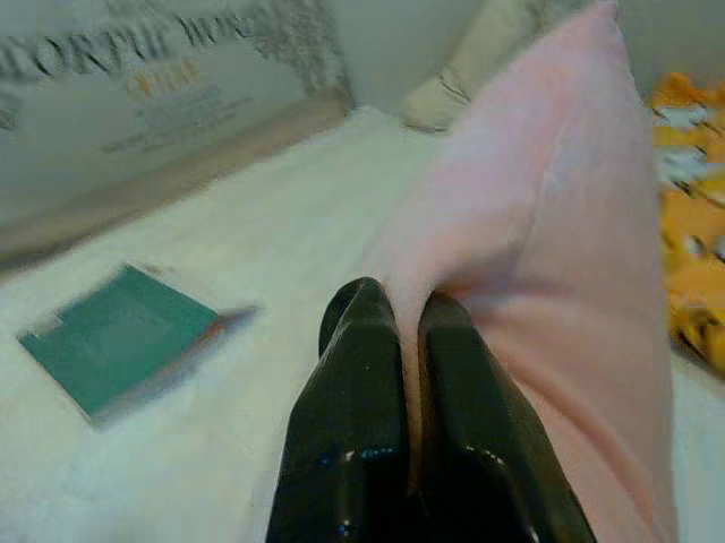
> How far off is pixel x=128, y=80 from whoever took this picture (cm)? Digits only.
86.4
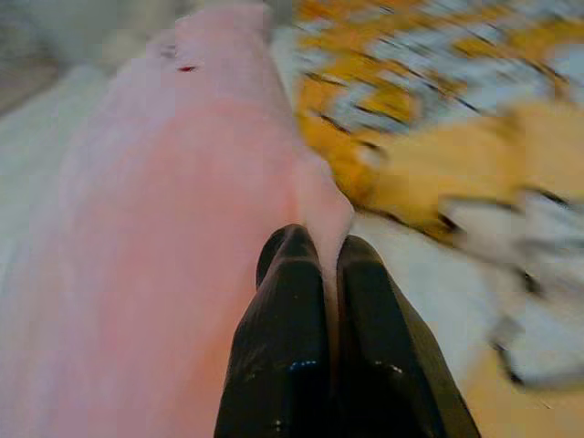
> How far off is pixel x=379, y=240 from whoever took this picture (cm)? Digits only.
35.2
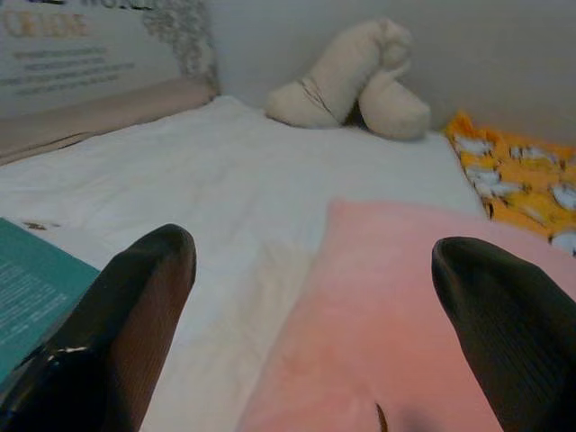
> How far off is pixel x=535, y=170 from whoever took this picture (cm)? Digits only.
85.8
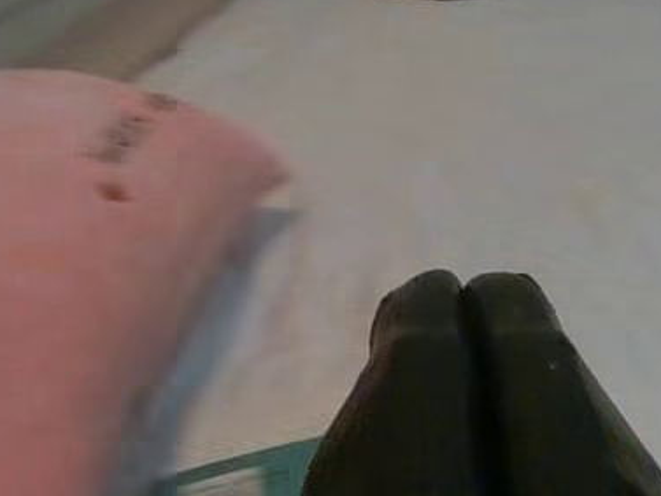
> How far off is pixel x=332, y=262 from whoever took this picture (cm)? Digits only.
44.5
